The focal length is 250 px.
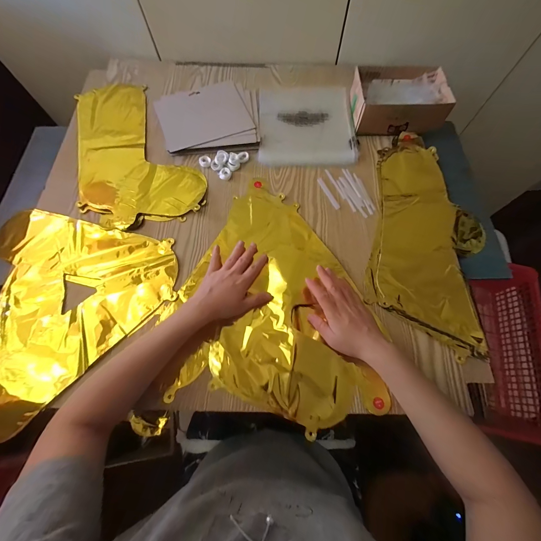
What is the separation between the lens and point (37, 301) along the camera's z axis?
1.388 feet

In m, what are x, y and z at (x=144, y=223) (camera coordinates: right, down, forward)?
(-0.245, -0.092, 0.487)

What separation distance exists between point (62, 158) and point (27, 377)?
0.45 metres

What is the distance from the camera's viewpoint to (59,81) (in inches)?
35.17

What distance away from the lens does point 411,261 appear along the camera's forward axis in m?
0.45

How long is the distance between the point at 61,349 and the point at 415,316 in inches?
22.81

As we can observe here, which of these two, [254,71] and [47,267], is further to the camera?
[254,71]

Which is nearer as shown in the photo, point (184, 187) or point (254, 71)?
point (184, 187)

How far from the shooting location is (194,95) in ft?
1.94

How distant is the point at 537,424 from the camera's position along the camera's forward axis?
63.5cm

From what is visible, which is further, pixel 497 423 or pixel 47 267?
pixel 497 423

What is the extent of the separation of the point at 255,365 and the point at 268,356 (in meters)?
0.02

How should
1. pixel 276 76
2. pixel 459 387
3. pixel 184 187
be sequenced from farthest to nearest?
pixel 276 76, pixel 184 187, pixel 459 387

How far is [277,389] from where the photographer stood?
37.1 centimetres

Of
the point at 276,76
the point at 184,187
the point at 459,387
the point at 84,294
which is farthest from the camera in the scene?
the point at 276,76

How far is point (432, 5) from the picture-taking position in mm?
507

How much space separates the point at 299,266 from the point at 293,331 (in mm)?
118

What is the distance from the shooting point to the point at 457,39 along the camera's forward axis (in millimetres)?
518

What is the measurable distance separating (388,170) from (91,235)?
1.982ft

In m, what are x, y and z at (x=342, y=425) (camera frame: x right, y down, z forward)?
(0.147, 0.317, 0.511)

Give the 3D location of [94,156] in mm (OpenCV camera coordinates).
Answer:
(-379, -245, 539)

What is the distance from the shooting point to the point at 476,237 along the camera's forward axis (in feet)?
1.61

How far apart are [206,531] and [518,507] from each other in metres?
0.32
